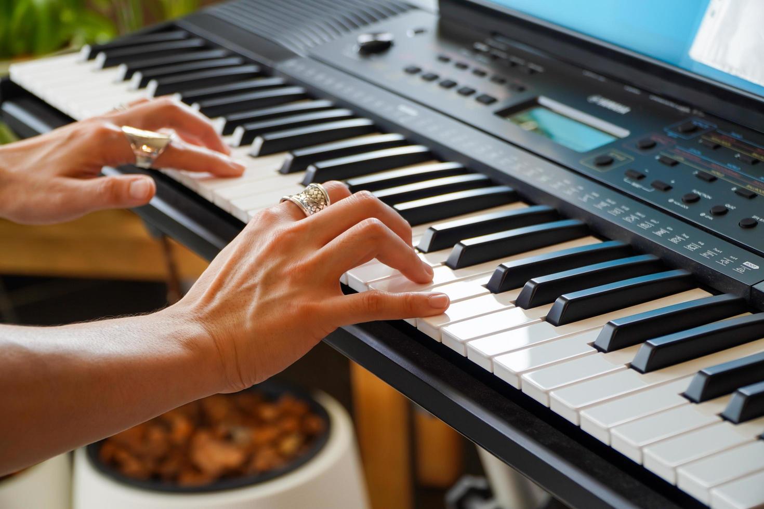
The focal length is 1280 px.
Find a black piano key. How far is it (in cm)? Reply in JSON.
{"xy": [666, 321], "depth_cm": 62.0}
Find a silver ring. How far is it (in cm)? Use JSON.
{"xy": [146, 145], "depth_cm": 82.1}
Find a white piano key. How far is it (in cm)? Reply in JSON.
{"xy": [549, 331], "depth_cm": 62.3}
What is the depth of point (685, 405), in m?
0.570
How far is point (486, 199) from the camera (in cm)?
74.6
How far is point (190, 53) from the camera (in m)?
1.005
